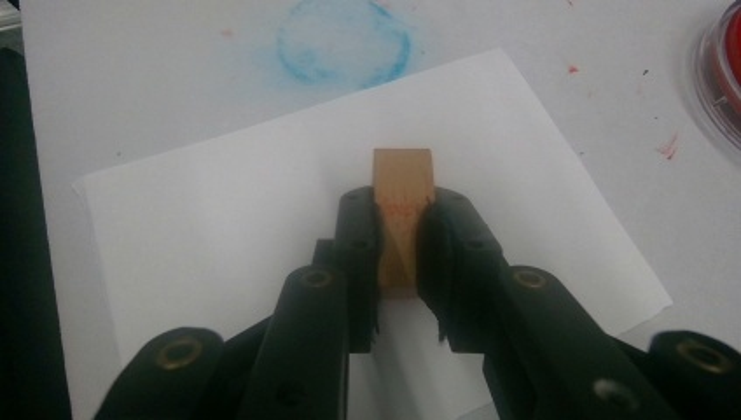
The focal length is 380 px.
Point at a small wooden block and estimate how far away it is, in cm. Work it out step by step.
Position in the image: (402, 179)
Opposite edges: (403, 149), (403, 298)
Span in pixels = 298 - 149 = 149 px
True span ≈ 3.8 cm
Distance from the camera = focal length * true span / span in pixels = 380 * 3.8 / 149 = 9.7 cm
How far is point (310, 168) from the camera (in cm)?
12.1
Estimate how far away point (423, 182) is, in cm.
9.6
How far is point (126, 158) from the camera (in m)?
0.119
